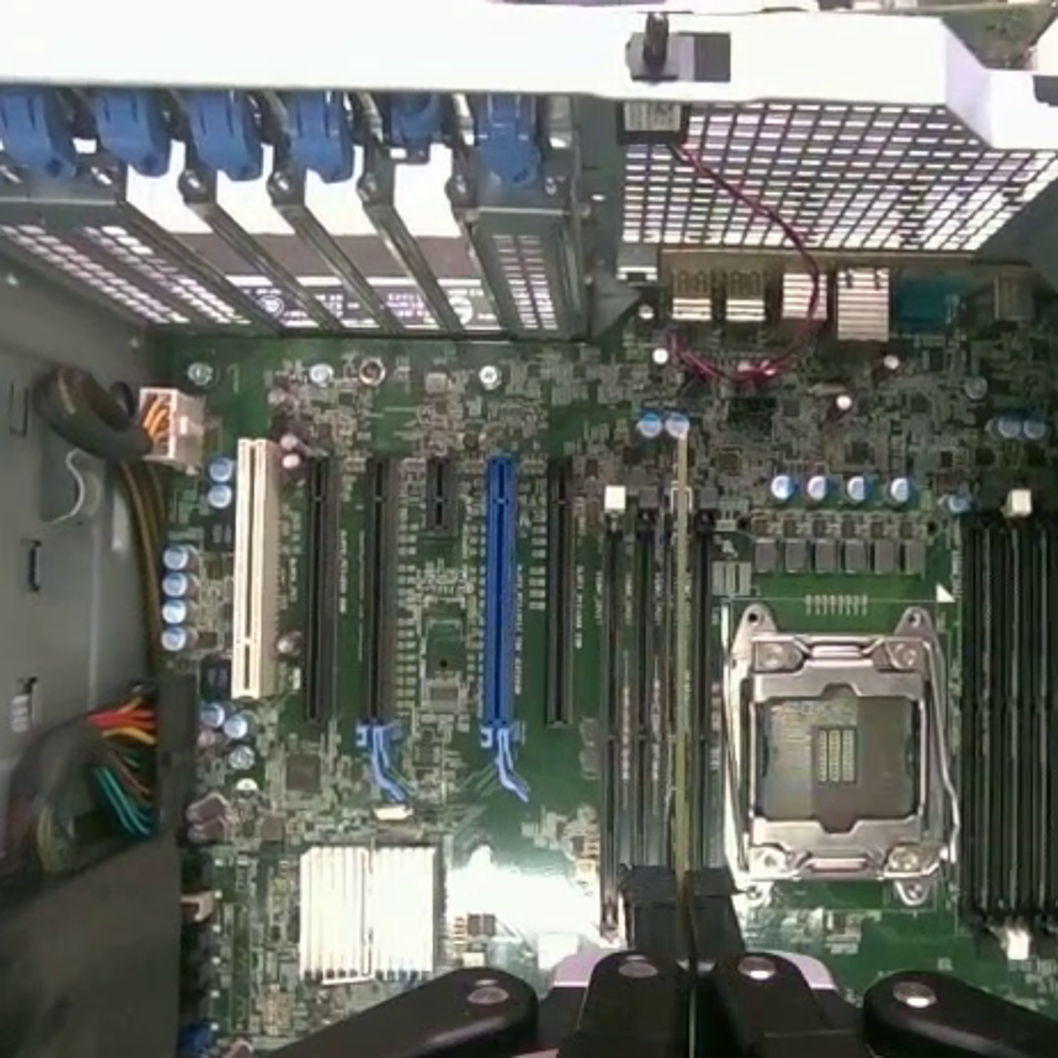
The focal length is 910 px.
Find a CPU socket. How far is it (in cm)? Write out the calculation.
Location: (837, 772)
Edges: (840, 635), (840, 878)
Span in pixels = 878 - 635 = 243 px
True span ≈ 8.3 cm
Distance from the camera = focal length * true span / span in pixels = 910 * 8.3 / 243 = 31.1 cm
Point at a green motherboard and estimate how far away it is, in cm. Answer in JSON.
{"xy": [532, 539], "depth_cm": 31.1}
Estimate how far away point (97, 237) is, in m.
0.223
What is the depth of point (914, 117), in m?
0.203
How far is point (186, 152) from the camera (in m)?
0.202
